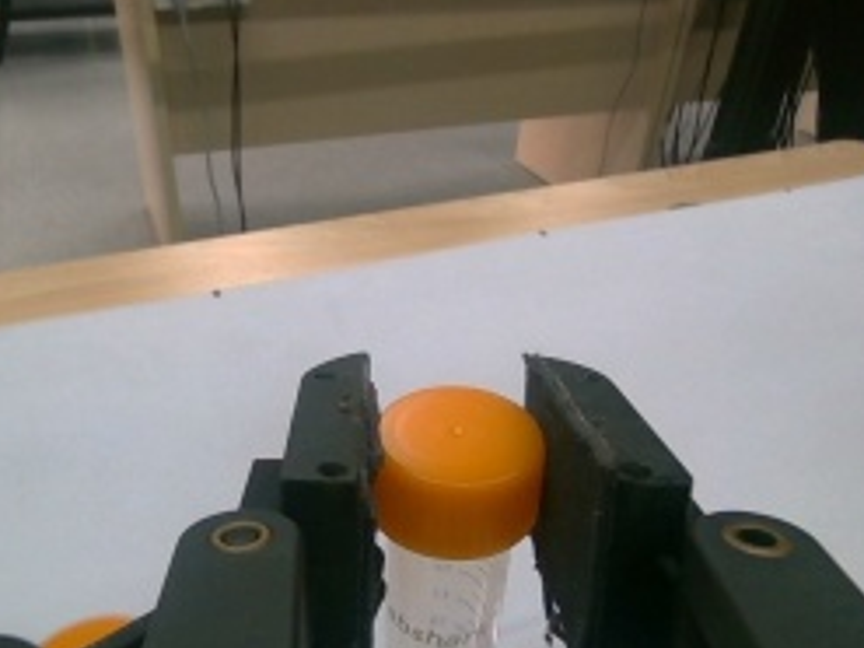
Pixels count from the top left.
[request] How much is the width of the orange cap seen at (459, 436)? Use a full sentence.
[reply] A gripper closing on the orange cap seen at (459, 436) needs an opening of about 2.0 cm.
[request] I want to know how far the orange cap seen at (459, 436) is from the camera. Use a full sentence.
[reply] Looking through the camera, the orange cap seen at (459, 436) is about 9.8 cm away.
